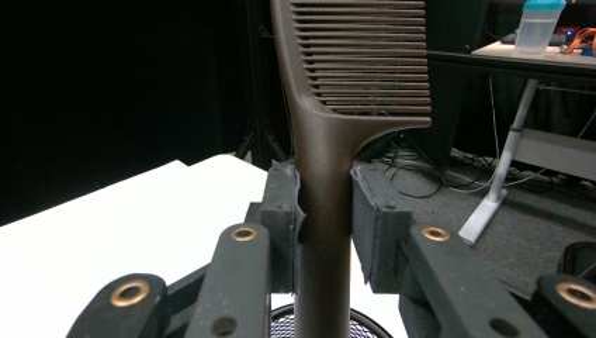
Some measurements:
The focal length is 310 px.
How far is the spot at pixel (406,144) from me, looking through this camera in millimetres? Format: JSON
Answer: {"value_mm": 1937}
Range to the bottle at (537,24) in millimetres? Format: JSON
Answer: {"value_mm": 820}
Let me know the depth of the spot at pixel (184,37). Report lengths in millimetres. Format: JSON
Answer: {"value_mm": 1122}
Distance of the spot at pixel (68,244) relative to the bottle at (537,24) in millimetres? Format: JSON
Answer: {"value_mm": 1133}
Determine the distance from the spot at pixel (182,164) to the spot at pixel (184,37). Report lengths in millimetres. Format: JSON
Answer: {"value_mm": 798}
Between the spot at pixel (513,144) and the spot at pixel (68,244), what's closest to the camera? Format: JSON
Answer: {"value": "spot at pixel (68,244)"}
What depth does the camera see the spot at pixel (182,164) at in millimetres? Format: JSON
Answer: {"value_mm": 520}
